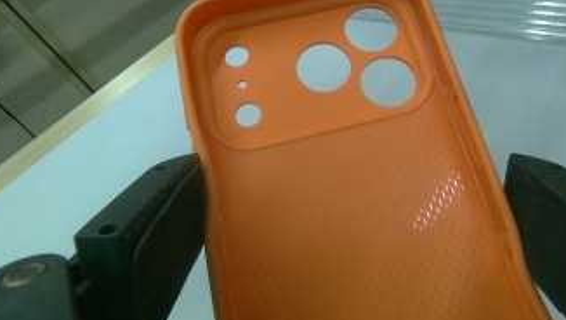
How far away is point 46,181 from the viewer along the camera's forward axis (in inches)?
12.61

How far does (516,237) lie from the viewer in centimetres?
8.0

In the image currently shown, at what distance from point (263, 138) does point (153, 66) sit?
37.6cm

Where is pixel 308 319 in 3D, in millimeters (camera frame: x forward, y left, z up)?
(85, -6, -36)

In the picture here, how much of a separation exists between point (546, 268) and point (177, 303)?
171mm

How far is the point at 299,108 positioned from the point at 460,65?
172mm

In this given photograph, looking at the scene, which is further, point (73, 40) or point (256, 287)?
point (73, 40)

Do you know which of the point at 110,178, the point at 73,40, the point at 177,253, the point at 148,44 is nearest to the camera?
the point at 177,253

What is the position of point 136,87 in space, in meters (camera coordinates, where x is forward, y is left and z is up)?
(0.370, 0.138, 0.069)

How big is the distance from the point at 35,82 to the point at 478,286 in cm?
149.4

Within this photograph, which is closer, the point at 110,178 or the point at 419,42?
the point at 419,42

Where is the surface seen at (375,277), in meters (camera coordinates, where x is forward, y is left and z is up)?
(0.086, -0.022, -0.027)

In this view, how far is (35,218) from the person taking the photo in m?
0.29

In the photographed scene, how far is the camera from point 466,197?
8.7 centimetres

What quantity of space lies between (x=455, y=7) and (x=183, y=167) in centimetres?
25.6

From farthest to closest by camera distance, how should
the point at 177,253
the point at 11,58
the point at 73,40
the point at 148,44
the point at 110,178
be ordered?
the point at 148,44
the point at 73,40
the point at 11,58
the point at 110,178
the point at 177,253

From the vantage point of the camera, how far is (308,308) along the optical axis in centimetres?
8.5

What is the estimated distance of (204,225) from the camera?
9.1cm

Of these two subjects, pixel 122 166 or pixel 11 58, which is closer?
pixel 122 166

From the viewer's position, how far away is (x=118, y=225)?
65mm

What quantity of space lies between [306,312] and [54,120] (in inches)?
59.06

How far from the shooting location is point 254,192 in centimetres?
9.4

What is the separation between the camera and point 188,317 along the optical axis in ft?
0.62
